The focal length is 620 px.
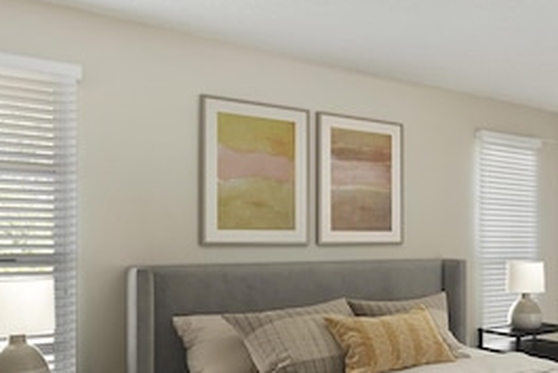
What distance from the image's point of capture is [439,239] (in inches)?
182

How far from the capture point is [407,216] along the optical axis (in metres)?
4.50

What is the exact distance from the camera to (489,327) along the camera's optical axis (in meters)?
4.68

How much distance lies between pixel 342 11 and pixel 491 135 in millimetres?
2142

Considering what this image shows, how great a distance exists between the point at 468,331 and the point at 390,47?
7.33ft

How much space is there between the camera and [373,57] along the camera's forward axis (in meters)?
4.05

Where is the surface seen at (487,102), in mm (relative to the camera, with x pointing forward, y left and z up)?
(4969, -1722, 687)

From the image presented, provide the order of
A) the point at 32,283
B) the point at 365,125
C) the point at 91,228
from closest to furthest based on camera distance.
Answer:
1. the point at 32,283
2. the point at 91,228
3. the point at 365,125

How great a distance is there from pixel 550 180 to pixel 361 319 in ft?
9.63

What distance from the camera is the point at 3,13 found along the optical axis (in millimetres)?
3413

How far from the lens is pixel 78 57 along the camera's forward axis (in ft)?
11.7

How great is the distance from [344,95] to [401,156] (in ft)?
2.00

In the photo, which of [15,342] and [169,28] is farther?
[169,28]

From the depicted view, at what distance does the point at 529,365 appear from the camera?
304 cm

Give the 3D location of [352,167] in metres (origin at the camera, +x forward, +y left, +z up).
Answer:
(4.27, -0.53, 0.12)

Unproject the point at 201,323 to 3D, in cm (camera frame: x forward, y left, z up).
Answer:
(332, 38, -72)

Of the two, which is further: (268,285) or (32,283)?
(268,285)

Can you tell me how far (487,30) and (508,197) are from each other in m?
1.96

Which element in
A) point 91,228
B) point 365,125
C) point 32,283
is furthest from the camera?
point 365,125

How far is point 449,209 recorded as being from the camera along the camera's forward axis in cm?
468

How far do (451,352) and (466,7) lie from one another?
1.85m

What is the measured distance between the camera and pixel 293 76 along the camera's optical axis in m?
4.15
